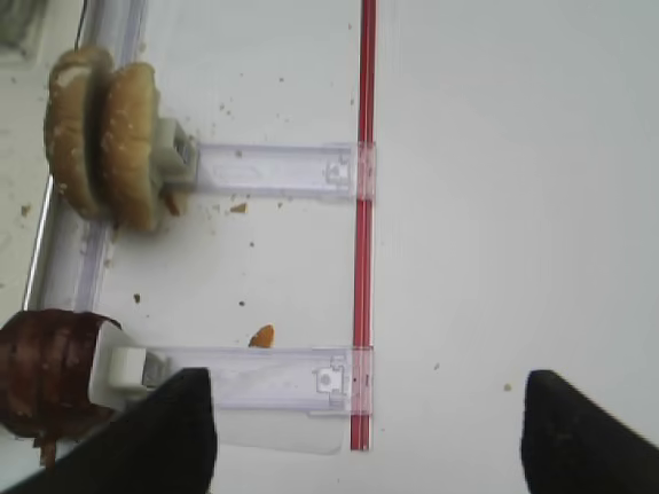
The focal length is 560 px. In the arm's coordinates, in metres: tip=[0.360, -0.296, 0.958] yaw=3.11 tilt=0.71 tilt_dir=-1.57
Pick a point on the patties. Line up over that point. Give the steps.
Patties: at (46, 373)
Spot straight below the gripper: (373, 438)
Offset right in the picture ≈ -0.149 m
Offset up in the picture ≈ 0.025 m
Picture right, in the arm's axes = (cos(yaw), sin(yaw)) = (cos(3.11), sin(3.11)) = (-1.000, 0.032)
Picture up, in the arm's axes = (-sin(yaw), cos(yaw)) = (-0.032, -1.000)
Move = offset right · picture right + offset up · picture up = -0.149 · (-1.000, 0.032) + 0.025 · (-0.032, -1.000) = (0.148, -0.030) m
Goal = tip + move = (0.360, -0.296) + (0.148, -0.030) = (0.508, -0.326) m
Distance to move = √(0.148² + (-0.030)²) = 0.151 m
Lined up before the move (within 0.02 m)? 0.151 ≥ 0.02, so no
